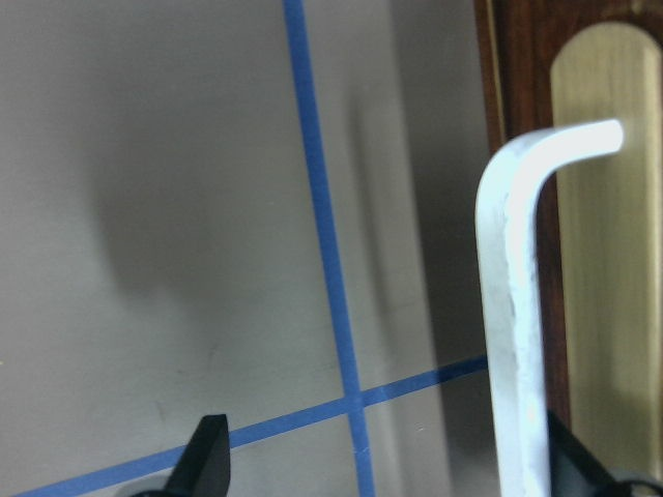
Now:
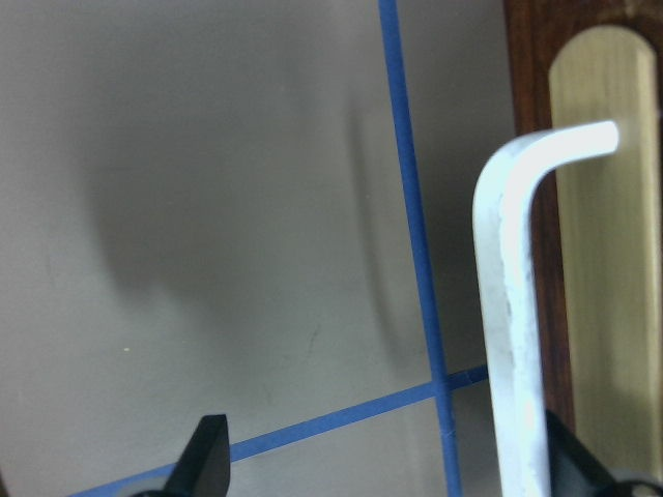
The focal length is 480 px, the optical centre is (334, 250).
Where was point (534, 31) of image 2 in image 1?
moved
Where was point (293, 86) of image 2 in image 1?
[190, 85]
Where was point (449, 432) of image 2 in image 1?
[362, 449]
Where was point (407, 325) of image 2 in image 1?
[317, 339]
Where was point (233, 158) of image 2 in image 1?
[121, 160]
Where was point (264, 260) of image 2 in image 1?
[157, 269]
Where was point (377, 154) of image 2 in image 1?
[284, 160]
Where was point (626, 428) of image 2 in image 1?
moved
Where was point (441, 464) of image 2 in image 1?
[354, 482]
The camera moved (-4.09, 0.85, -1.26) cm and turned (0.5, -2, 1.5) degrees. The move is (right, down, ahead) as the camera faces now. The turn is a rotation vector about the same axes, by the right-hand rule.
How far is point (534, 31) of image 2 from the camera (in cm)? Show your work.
In image 1: it moved, so can't triangulate
Depth ≈ 17.0 cm
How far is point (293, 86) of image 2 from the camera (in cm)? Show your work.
In image 1: (190, 85)
Lens distortion: small
With the camera's turn undone = (190, 85) rotated by (-0.5, 2, -1.5) degrees = (204, 95)
Shift in x = 204 − 293 = -89 px
Pixels from centre = 204 − 334 = -130 px
Depth = (focal length × move right − pixels from centre × move ahead) / shift = (480 × (-4.09) − (-130) × (-1.26)) / (-89) = (-1963.2 − 163.8) / (-89) = -2127 / (-89) = 23.9 cm
